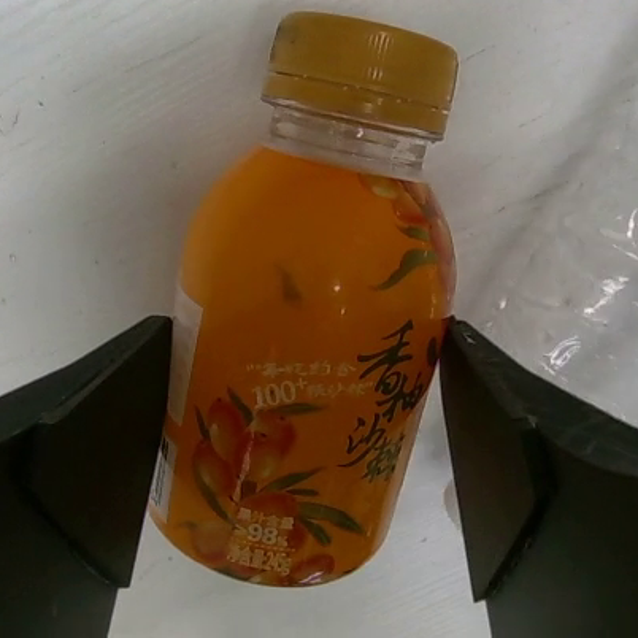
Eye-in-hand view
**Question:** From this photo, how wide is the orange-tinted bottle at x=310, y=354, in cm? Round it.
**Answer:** About 5 cm, judging by the image.

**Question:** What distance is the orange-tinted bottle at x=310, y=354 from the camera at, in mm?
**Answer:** Around 114 mm.

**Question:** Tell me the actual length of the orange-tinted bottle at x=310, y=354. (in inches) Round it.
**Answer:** Approximately 4 in.

